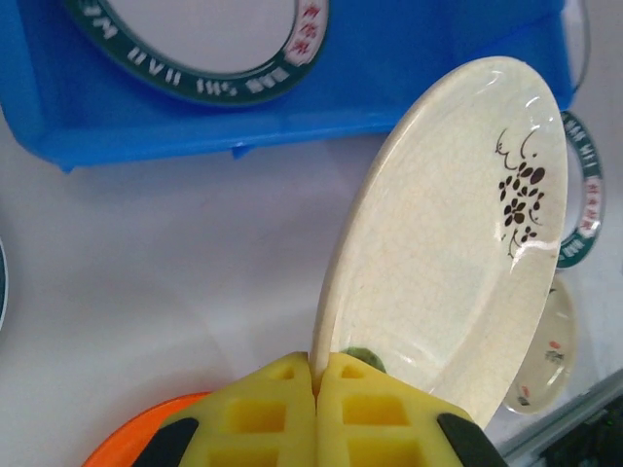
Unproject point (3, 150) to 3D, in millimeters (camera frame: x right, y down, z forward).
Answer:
(-172, -46, 211)

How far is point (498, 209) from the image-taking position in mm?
160

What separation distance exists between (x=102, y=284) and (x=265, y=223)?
4.42 inches

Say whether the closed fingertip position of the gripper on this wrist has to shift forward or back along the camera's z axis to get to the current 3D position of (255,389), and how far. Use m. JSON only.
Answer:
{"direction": "back", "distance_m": 0.020}

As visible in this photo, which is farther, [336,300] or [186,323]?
[186,323]

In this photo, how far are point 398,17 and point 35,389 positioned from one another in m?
0.385

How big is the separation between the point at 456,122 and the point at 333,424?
0.320 ft

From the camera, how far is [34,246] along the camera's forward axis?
216mm

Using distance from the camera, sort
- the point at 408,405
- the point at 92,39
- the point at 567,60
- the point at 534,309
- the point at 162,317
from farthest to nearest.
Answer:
the point at 567,60 > the point at 162,317 > the point at 92,39 > the point at 534,309 > the point at 408,405

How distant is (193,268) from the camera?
25.7cm

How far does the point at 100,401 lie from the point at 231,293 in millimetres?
101

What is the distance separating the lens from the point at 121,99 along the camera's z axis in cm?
23.4

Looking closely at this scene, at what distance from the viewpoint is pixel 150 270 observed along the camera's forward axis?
244mm

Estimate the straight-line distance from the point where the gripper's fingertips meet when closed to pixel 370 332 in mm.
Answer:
34

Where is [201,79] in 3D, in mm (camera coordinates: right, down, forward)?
(-69, -96, 237)

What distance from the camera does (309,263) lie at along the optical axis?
297 mm

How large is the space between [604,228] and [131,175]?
0.561 m

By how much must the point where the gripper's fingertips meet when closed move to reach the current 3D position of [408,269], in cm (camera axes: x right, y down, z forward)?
(3.1, -2.2, 3.7)

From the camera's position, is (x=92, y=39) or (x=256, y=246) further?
(x=256, y=246)

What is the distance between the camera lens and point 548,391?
413 mm

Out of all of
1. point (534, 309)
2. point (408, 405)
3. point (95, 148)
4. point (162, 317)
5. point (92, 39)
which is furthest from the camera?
point (162, 317)

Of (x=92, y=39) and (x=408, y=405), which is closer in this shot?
(x=408, y=405)

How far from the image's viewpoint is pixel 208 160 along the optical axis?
0.263 m

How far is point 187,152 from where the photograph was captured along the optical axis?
17.9cm

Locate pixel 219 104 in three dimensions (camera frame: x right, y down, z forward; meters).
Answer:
(-0.058, -0.081, 0.241)

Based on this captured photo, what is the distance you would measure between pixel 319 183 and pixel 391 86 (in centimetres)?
11.3

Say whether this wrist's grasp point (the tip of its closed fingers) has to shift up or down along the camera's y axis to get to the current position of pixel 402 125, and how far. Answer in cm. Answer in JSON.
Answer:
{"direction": "up", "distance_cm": 6.0}
